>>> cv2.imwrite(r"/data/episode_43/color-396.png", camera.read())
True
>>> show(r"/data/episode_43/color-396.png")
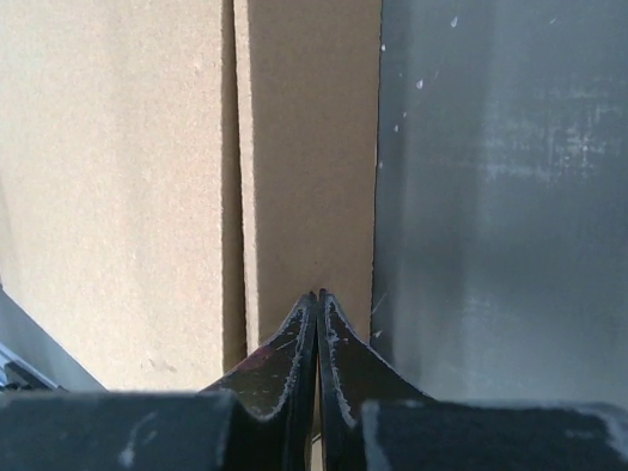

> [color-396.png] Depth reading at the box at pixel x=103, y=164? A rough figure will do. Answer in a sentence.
The z-distance from the camera to the box at pixel x=103, y=164 is 18 cm.
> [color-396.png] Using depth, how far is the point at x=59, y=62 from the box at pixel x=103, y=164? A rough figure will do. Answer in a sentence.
The straight-line distance between the point at x=59, y=62 and the box at pixel x=103, y=164 is 5 cm.
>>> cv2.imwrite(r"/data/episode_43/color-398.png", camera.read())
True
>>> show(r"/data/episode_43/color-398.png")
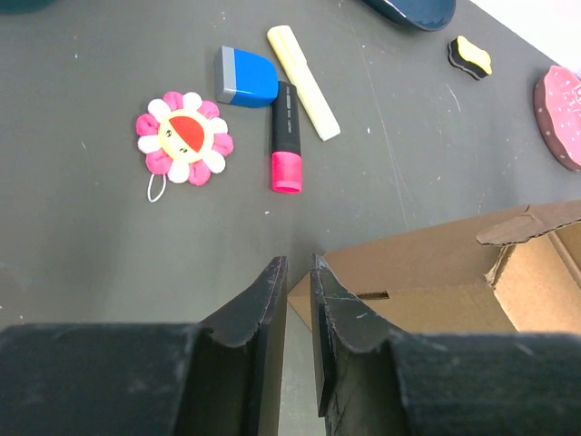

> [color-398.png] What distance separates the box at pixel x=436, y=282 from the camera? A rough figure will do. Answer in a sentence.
Looking through the camera, the box at pixel x=436, y=282 is about 17 cm away.
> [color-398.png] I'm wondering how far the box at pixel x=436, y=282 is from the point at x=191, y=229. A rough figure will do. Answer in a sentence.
The estimated distance from the box at pixel x=436, y=282 to the point at x=191, y=229 is 18 cm.
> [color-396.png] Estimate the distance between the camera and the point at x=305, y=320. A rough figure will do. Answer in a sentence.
In camera coordinates, the point at x=305, y=320 has a depth of 12 cm.
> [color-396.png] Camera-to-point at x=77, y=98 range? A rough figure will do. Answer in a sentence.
Along the camera's viewing axis, the point at x=77, y=98 is 18 cm out.
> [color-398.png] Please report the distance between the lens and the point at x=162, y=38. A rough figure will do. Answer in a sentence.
The point at x=162, y=38 appears at a camera distance of 29 cm.
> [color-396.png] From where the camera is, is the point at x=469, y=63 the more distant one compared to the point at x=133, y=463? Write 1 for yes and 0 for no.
1
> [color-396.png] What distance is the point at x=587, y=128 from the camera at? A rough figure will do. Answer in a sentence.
From the look of it, the point at x=587, y=128 is 12 cm from the camera.
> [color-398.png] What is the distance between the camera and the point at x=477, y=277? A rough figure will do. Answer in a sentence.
Seen from the camera, the point at x=477, y=277 lies at a depth of 15 cm.
